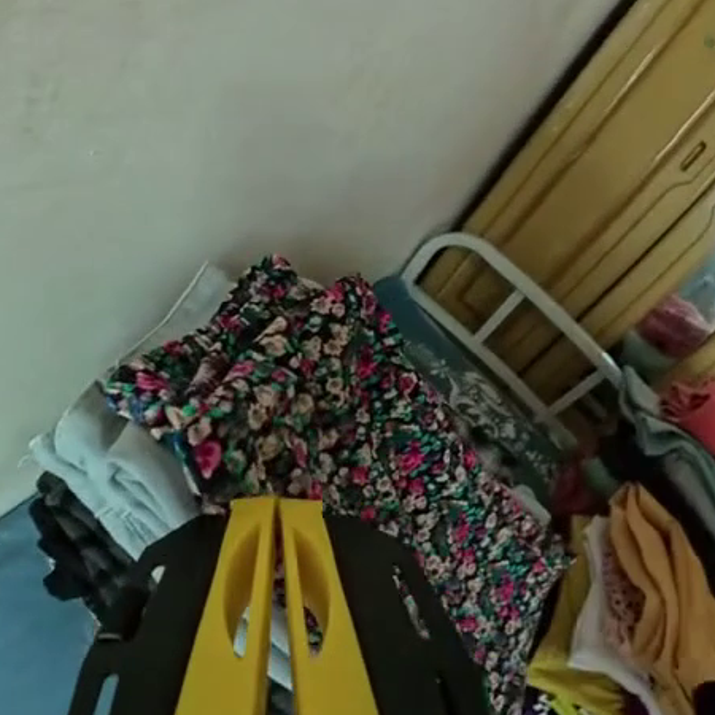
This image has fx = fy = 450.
> what is distance of point (x=494, y=606) to the camera
Measure in metres. Tell me briefly.
Point (x=494, y=606) sits about 0.72 metres away.
> Give me the range from the camera to point (x=520, y=633). Measure in metres. Tell me briefly.
0.72 metres from the camera.
> Give me the direct distance from point (x=499, y=571) to point (x=494, y=606). Measure in metres. Tell me briefly.
I get 0.07 metres.
> Tell me the distance from the viewpoint to point (x=499, y=571). Measure in metres. Tell me briefly.
Approximately 0.75 metres.
> Depth reading at point (x=517, y=575) in metres? Tell me briefly.
Close to 0.76 metres.
> Is point (x=482, y=482) at less than 1.4 metres from the camera?
Yes.
